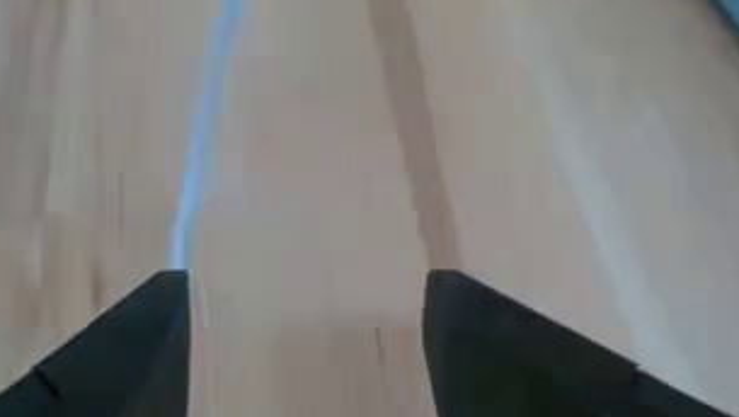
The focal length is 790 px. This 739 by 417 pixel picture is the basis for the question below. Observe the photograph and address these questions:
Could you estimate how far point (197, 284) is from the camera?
0.593 ft

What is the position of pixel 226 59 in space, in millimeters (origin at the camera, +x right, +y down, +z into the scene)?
(-42, -43, 225)

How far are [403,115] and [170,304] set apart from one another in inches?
5.55

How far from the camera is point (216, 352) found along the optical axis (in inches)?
6.74

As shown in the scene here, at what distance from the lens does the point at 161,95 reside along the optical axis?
8.40 inches

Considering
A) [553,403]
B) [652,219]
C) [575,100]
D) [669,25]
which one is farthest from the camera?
[669,25]

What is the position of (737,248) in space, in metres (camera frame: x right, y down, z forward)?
(0.089, 0.010, 0.213)

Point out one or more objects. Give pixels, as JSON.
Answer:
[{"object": "white cord", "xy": [228, 15]}]

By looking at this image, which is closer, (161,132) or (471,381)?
(471,381)

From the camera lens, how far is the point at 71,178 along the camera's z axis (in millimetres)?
192

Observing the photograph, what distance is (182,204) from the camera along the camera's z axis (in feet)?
0.633

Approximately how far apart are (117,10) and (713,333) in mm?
181

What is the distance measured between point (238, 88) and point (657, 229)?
0.377 ft

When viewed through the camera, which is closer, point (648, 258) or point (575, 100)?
point (648, 258)

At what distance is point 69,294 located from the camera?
6.81 inches

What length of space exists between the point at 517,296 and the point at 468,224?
0.072ft

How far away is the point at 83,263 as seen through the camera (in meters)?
0.178

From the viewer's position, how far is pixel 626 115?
236 mm
